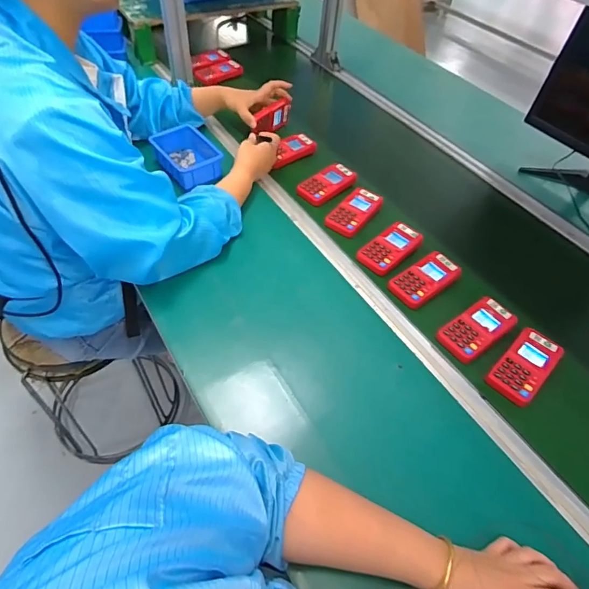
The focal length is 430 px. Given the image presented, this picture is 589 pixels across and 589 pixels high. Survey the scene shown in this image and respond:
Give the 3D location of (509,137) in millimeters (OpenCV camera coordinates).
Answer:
(1009, -738, 2000)

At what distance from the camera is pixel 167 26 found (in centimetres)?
95.3

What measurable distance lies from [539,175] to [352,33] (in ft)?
5.991

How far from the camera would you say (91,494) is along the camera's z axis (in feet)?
1.058

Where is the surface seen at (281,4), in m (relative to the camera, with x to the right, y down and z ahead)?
(-0.039, -0.854, 1.256)

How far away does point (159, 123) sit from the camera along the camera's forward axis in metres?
0.908

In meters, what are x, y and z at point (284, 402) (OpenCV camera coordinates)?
(-0.014, 0.147, 0.578)

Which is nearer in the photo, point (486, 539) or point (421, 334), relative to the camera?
point (486, 539)

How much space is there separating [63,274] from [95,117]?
10.73 inches

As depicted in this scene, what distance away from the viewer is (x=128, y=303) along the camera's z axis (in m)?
0.793

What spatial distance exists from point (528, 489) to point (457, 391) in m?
0.140

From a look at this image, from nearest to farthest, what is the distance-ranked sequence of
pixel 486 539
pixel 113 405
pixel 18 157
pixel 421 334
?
pixel 486 539
pixel 18 157
pixel 421 334
pixel 113 405

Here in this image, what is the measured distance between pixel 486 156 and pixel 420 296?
5.841 feet

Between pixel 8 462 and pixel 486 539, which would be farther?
pixel 8 462

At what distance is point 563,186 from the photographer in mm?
913

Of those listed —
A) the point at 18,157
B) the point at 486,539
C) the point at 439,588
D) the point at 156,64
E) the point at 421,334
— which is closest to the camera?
the point at 439,588

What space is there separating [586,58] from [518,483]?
1.475 m

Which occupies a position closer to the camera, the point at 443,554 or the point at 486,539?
the point at 443,554

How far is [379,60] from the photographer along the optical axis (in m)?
2.375

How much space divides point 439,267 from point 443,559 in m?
0.443

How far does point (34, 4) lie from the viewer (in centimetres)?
53.3

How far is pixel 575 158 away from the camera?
91.6 centimetres

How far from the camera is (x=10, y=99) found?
0.494m
